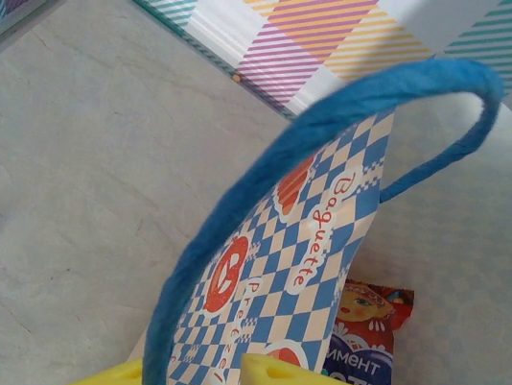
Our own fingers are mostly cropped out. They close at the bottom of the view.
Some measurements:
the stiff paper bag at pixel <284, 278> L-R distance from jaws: Right by 3 cm
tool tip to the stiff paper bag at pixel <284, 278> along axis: 6 cm
